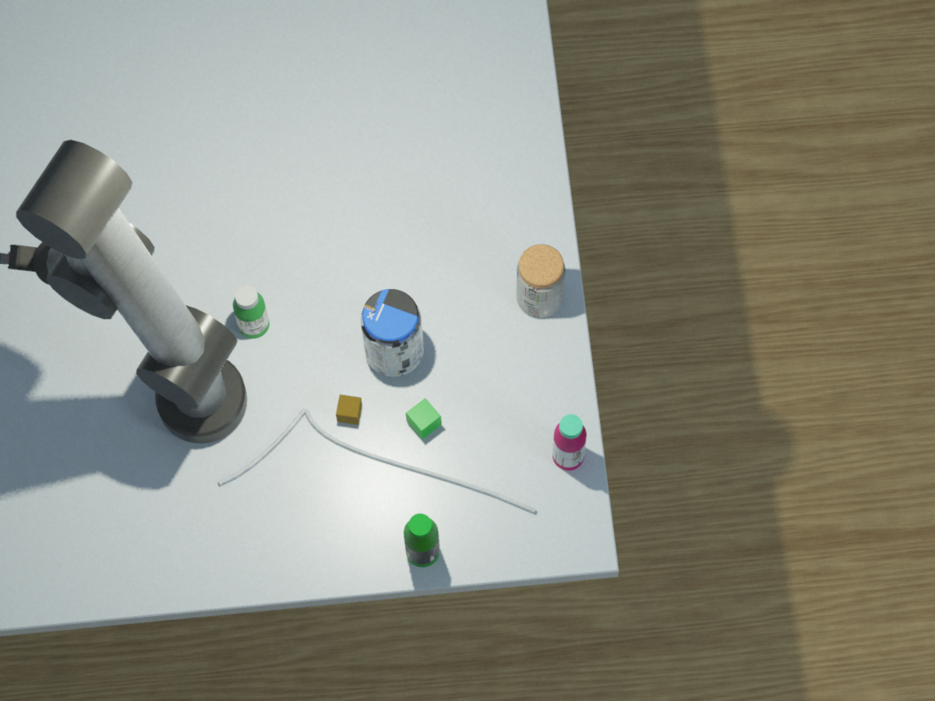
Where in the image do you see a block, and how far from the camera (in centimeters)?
(423,418), 297.4 centimeters

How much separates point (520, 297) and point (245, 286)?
37.8 cm

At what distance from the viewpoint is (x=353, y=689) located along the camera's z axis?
3.707m

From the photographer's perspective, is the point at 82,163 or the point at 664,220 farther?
the point at 664,220

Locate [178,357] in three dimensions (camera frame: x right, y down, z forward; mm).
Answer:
(-369, 8, 2794)

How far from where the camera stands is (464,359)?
3042 mm

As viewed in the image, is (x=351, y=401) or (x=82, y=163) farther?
(x=351, y=401)

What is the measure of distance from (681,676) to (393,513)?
0.940 m

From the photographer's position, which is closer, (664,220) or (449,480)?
(449,480)

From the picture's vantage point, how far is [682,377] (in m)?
3.910

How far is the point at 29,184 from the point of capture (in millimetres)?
3150

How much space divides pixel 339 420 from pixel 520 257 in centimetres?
33.5

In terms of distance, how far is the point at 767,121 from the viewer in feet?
13.444

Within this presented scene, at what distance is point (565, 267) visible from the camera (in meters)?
2.988

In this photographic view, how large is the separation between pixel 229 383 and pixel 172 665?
897mm

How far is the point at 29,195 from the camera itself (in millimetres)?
2500

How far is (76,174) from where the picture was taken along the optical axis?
2.489m

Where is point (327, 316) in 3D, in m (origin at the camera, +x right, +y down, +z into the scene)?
(-0.196, -0.047, 3.068)
